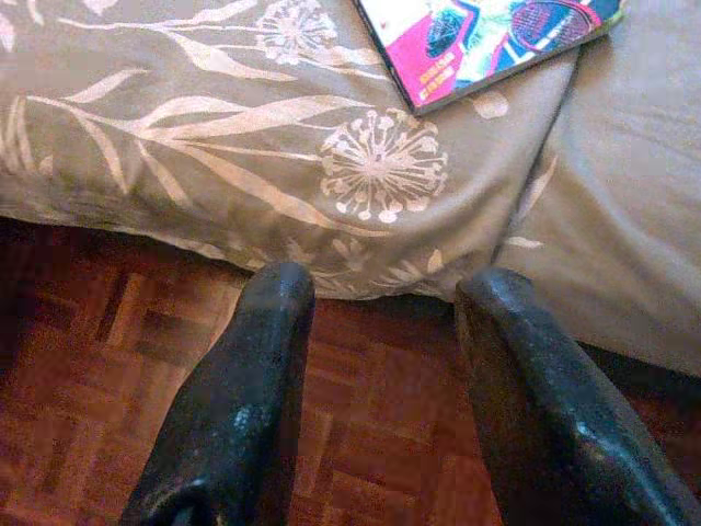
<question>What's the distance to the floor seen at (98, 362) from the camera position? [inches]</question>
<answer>29.0 inches.</answer>
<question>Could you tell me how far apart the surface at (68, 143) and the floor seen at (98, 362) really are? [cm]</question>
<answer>53.0 centimeters.</answer>
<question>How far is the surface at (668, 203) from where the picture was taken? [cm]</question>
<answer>25.6 centimeters.</answer>
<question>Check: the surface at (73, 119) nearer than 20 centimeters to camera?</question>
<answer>No.</answer>
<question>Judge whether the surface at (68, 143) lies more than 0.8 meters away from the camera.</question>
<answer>No.</answer>
